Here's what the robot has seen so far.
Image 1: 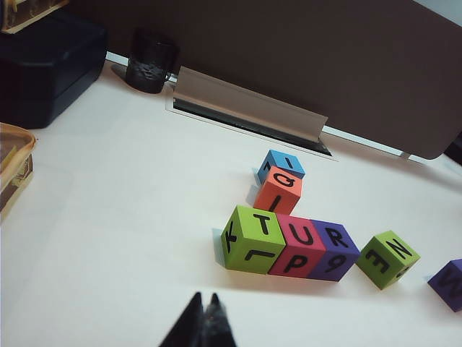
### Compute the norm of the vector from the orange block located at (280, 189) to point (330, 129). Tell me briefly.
That's roughly 52.9 centimetres.

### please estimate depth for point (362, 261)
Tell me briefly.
Around 44.8 centimetres.

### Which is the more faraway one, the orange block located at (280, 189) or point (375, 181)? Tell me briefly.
Farther: point (375, 181)

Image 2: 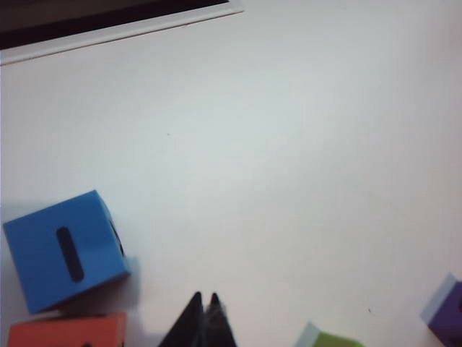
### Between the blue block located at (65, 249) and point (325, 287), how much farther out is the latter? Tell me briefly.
Something like 7.6 centimetres.

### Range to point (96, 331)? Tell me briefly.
The depth is 17.1 centimetres.

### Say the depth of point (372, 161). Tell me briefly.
Close to 30.6 centimetres.

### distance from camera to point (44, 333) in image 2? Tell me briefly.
Approximately 16.5 centimetres.

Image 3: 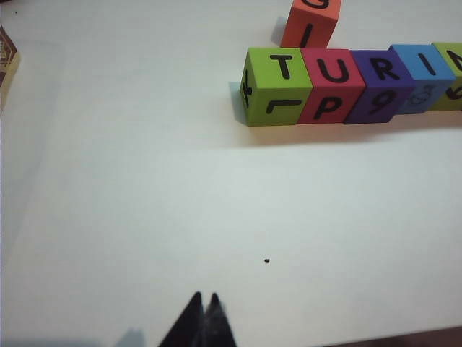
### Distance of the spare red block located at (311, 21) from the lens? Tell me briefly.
Looks like 35.2 centimetres.

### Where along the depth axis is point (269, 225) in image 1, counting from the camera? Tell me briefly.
Point (269, 225) in image 1 sits about 36.1 centimetres away.

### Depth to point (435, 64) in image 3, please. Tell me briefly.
Depth: 32.5 centimetres.

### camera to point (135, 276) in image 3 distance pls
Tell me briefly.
Roughly 23.1 centimetres from the viewpoint.

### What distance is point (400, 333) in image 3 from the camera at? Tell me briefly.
It's 23.5 centimetres away.

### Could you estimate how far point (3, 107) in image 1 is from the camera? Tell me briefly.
38.4 centimetres.

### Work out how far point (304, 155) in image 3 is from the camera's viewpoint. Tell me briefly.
Estimated at 30.7 centimetres.

